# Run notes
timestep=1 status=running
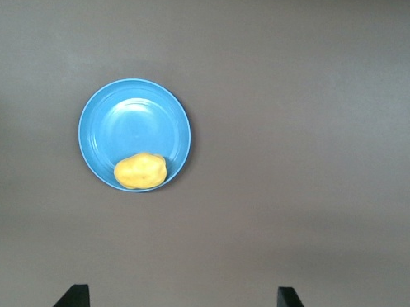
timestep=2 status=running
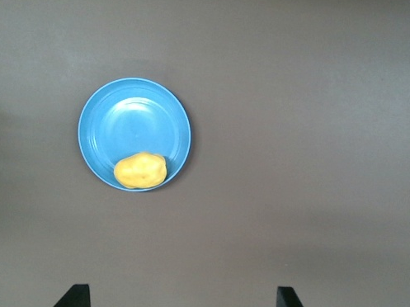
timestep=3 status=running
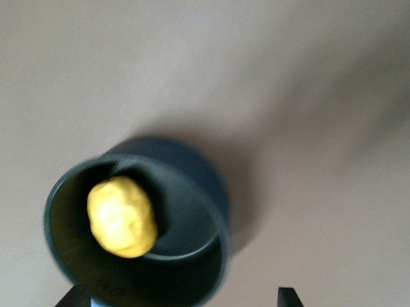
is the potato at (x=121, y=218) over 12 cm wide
No
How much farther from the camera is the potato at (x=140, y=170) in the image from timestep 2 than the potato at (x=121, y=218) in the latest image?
24.7 cm
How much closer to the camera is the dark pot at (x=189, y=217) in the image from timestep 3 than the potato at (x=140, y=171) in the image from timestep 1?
18.9 cm
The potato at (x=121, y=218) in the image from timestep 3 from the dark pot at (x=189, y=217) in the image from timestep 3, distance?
8.4 cm
